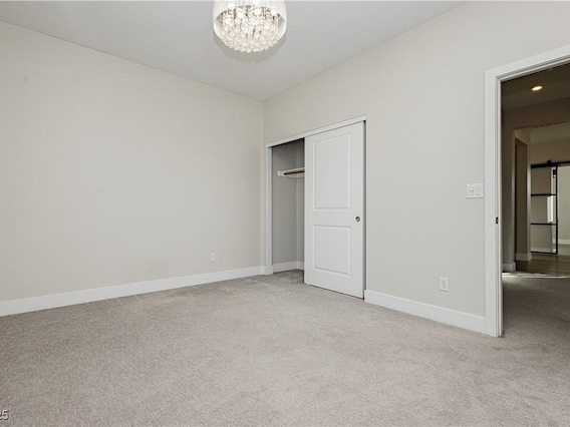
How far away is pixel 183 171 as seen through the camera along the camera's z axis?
402 centimetres

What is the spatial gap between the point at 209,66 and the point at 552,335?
433 centimetres

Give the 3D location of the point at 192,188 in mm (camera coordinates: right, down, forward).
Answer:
(-1285, -341, 4110)

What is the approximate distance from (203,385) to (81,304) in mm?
2257

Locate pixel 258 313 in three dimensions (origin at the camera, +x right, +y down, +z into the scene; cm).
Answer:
(-26, 98, 295)

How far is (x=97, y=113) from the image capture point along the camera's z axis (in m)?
3.32

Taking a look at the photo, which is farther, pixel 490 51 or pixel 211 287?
pixel 211 287

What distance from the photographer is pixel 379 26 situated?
2946mm

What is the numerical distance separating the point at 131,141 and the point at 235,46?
2.05 m

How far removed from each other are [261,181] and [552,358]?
3867 mm

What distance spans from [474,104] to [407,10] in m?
1.02

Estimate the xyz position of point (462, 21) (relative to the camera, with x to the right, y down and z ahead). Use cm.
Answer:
(151, -165, 265)

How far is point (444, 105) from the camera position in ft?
9.08

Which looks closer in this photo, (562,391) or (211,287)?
(562,391)

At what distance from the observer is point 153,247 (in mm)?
3733

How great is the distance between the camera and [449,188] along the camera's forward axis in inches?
108

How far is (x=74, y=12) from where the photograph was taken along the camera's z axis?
104 inches

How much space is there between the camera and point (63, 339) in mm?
2256

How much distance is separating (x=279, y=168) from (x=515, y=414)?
13.7 ft

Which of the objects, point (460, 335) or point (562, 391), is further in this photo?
point (460, 335)

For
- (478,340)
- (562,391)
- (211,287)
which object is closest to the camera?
(562,391)

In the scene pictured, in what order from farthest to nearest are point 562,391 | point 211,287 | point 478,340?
point 211,287
point 478,340
point 562,391

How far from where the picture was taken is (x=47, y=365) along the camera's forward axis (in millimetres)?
1860
